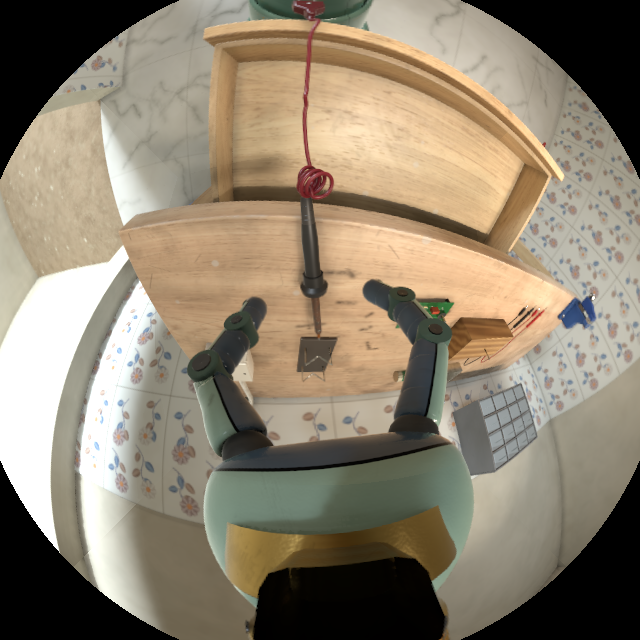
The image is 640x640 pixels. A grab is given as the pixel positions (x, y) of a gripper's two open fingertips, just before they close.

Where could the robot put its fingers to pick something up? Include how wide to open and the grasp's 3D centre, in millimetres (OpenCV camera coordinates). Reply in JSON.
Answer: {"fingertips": [[292, 88], [319, 88]], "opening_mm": 27, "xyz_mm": [-14, -227, 115]}

